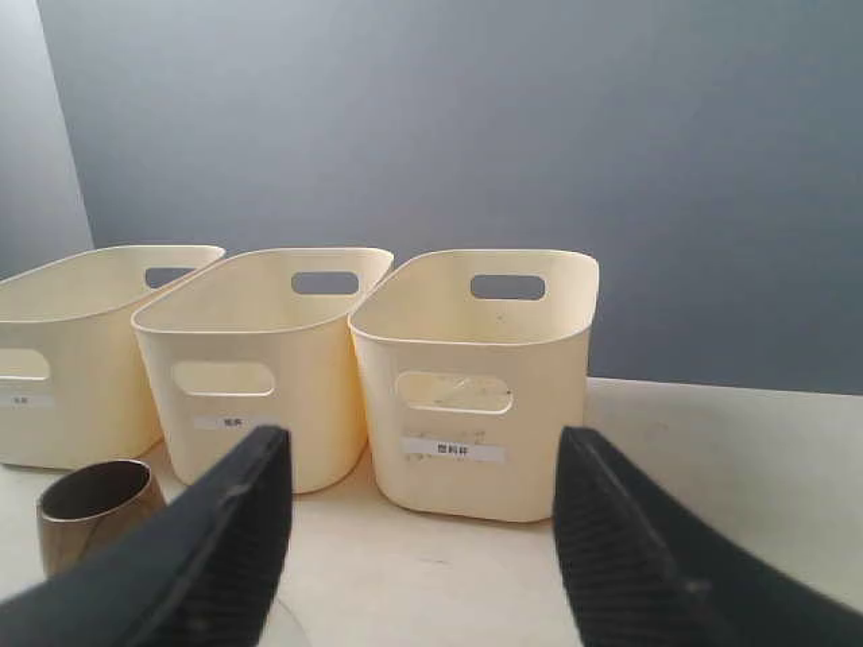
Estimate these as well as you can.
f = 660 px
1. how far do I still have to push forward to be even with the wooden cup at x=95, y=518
21.7 centimeters
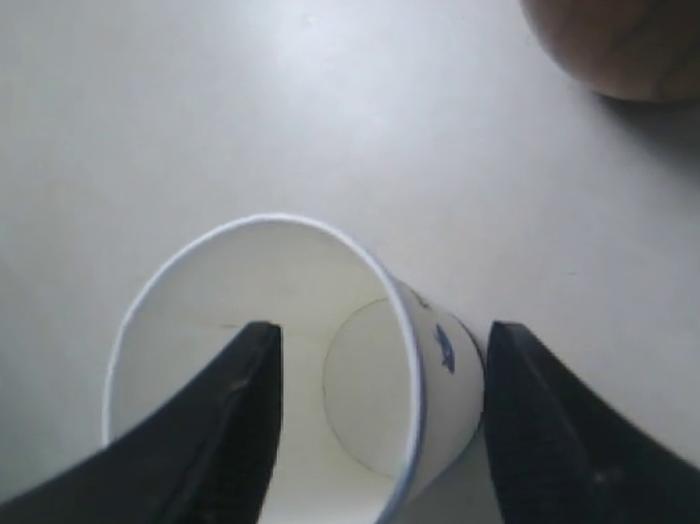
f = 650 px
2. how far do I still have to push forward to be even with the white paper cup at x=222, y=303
4.3 centimeters
